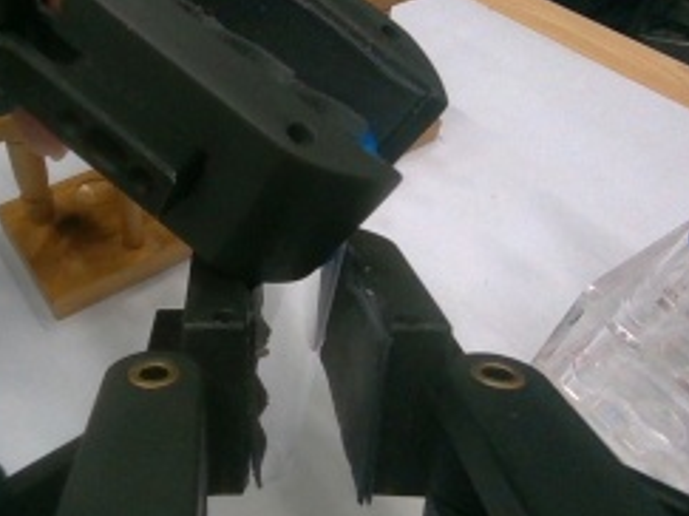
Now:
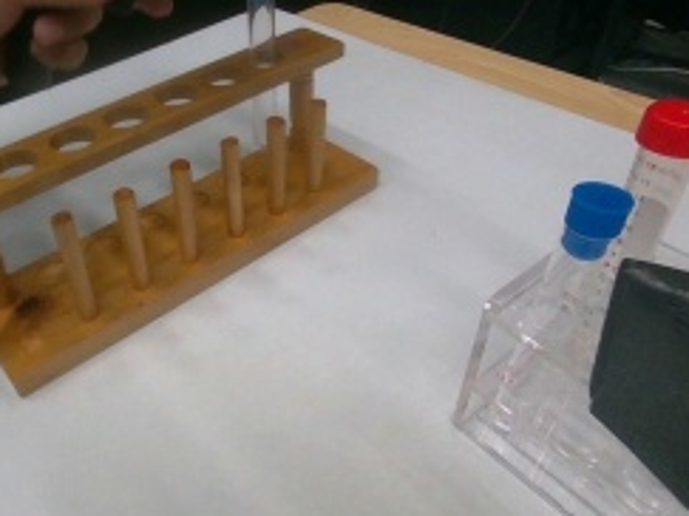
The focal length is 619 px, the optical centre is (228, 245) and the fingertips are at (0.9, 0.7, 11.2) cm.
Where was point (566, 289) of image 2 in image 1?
[667, 284]
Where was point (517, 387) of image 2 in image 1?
[581, 372]
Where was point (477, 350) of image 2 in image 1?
[560, 330]
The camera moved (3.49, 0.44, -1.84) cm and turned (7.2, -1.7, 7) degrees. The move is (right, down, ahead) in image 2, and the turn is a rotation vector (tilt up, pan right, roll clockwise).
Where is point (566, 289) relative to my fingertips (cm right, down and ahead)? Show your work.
Match in image 1: (667, 284)
Lens distortion: small
Without the rotation = (667, 284) rotated by (-7.2, 1.7, -7) degrees = (706, 307)
Shift in x = 706 - 566 = 140 px
Pixels from centre = 706 - 228 = 478 px
Depth = (focal length × move right - pixels from centre × move ahead) / shift = (619 × 3.49 - 478 × (-1.84)) / 140 = (2160.31 - (-879.52)) / 140 = 3039.83 / 140 = 21.7 cm
Right of the camera = (x - centre x) × depth / focal length = (566 - 228) × 21.7 / 619 = 11.8 cm
Down from the camera = (y - centre y) × depth / focal length = (289 - 245) × 21.7 / 619 = 1.5 cm
From the fingertips = (right, down, depth) - fingertips = (11.8, 1.5, 21.7) - (0.9, 0.7, 11.2) = (10.9, 0.8, 10.5) cm
Between the fingers? no
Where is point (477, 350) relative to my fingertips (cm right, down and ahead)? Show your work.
Match in image 1: (560, 330)
Lens distortion: small
Without the rotation = (560, 330) rotated by (-7.2, 1.7, -7) degrees = (605, 369)
Shift in x = 605 - 477 = 128 px
Pixels from centre = 605 - 228 = 377 px
Depth = (focal length × move right - pixels from centre × move ahead) / shift = (619 × 3.49 - 377 × (-1.84)) / 128 = (2160.31 - (-693.68)) / 128 = 2853.99 / 128 = 22.3 cm
Right of the camera = (x - centre x) × depth / focal length = (477 - 228) × 22.3 / 619 = 9.0 cm
Down from the camera = (y - centre y) × depth / focal length = (350 - 245) × 22.3 / 619 = 3.8 cm
From the fingertips = (right, down, depth) - fingertips = (9.0, 3.8, 22.3) - (0.9, 0.7, 11.2) = (8.1, 3.1, 11.1) cm
Between the fingers? no
